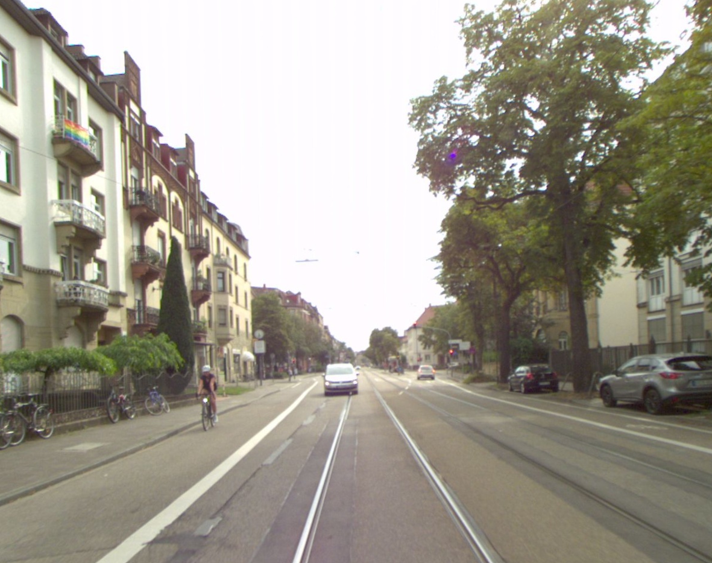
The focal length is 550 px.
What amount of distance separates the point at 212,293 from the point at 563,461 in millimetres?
40191

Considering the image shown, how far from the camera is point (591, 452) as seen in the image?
30.1 feet

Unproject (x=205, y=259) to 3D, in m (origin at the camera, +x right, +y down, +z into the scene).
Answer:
(-12.69, -1.63, 46.38)

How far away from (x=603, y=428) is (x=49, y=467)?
38.4 feet

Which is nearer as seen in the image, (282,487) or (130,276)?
(282,487)

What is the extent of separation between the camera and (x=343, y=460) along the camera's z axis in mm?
9193

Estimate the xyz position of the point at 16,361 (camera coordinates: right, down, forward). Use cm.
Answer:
(-1076, 254, 1681)

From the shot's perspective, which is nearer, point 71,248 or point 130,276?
point 71,248

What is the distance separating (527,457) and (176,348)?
18.1m

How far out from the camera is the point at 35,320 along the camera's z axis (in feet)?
72.2

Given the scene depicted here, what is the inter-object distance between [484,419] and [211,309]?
37194mm

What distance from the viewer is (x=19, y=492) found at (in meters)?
7.26

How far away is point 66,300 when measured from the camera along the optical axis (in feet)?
77.9

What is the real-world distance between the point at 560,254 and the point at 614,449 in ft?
46.0

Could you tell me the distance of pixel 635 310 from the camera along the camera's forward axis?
45.1m

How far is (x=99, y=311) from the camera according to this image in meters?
24.6

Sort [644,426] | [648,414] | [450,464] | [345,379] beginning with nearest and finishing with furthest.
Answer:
1. [450,464]
2. [644,426]
3. [648,414]
4. [345,379]

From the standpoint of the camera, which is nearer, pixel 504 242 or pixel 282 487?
pixel 282 487

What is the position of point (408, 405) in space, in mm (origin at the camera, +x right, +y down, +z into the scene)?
(1928, 4648, 20047)

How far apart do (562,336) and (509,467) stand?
41955 millimetres

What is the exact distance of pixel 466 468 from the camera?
802cm

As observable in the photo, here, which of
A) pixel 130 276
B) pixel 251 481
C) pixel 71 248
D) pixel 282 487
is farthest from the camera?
pixel 130 276

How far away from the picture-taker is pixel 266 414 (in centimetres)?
1873
